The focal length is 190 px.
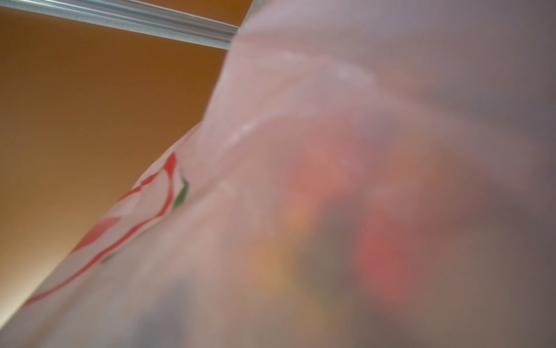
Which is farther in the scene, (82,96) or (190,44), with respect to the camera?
(190,44)

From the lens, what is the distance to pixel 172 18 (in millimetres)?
460

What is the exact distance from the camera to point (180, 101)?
19.65 inches

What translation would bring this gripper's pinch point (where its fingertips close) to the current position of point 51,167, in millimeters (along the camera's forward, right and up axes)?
(314, -461, 53)

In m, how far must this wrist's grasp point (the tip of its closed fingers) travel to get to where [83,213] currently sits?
0.544

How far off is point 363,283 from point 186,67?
561 mm

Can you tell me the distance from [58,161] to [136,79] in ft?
0.759

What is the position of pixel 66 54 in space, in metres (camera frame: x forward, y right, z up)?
(0.403, -0.426, 0.220)

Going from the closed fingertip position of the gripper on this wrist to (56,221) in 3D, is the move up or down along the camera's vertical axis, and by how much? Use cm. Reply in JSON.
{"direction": "down", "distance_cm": 5.6}

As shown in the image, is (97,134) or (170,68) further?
(170,68)

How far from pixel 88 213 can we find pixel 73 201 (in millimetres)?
37

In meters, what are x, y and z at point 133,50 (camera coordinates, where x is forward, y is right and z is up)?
(0.451, -0.319, 0.255)

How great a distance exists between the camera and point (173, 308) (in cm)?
7.1

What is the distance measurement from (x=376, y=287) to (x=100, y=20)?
0.636m

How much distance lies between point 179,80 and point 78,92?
0.663 ft

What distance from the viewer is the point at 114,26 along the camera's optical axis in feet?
1.414

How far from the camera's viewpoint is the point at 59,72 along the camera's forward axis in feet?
1.317

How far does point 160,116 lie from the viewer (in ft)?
1.587

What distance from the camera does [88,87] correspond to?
1.387ft

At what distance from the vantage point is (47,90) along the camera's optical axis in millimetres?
396

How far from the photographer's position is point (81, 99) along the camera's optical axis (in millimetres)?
420

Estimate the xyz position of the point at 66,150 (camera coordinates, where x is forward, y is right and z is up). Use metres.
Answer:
(0.416, -0.439, 0.037)

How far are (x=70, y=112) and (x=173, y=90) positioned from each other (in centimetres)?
20.9
